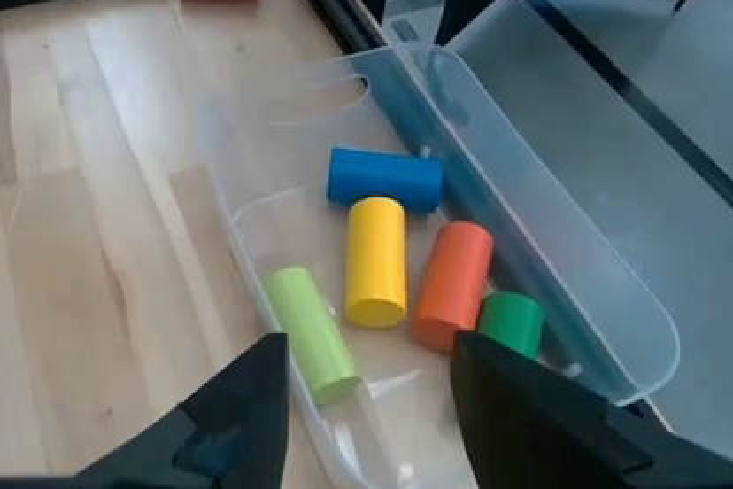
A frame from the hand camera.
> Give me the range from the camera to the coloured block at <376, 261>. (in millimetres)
283mm.
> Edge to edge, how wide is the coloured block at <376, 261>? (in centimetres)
3.1cm.
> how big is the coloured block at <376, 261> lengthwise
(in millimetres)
69mm.
